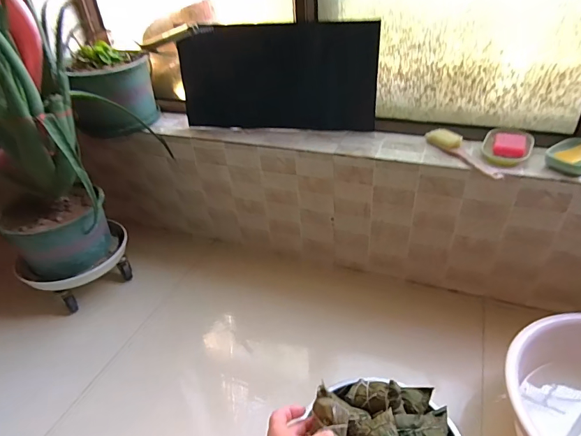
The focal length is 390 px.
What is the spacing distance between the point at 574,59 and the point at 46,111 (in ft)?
3.73

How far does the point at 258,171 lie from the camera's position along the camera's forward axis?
1045mm

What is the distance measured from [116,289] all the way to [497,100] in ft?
3.62

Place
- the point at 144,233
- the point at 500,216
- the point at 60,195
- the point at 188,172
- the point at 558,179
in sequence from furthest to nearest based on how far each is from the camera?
the point at 144,233 > the point at 188,172 > the point at 60,195 > the point at 500,216 > the point at 558,179

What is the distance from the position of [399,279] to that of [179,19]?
921 mm

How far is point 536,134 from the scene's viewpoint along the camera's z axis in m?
0.86

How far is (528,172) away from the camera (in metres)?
0.80

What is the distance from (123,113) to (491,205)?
93.4cm

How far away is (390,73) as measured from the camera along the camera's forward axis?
37.76 inches

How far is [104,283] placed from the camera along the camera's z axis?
112.5cm

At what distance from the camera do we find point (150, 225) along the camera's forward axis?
1.33 m

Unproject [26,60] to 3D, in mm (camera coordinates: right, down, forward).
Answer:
(-690, -410, 1063)

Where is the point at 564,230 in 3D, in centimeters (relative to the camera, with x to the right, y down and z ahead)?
(57.0, 2.6, 80.9)

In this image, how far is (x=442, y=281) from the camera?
40.01 inches

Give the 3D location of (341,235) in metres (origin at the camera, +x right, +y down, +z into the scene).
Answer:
(0.137, 0.047, 1.060)

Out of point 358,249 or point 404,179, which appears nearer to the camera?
point 404,179

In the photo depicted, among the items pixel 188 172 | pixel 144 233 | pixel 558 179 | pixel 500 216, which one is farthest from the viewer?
pixel 144 233

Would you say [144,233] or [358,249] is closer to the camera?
[358,249]

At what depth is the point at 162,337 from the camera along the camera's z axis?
3.502ft

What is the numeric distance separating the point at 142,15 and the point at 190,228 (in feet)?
2.25

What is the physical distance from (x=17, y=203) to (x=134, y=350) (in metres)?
0.52

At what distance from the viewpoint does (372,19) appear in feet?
2.98

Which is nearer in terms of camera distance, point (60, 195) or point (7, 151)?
point (7, 151)
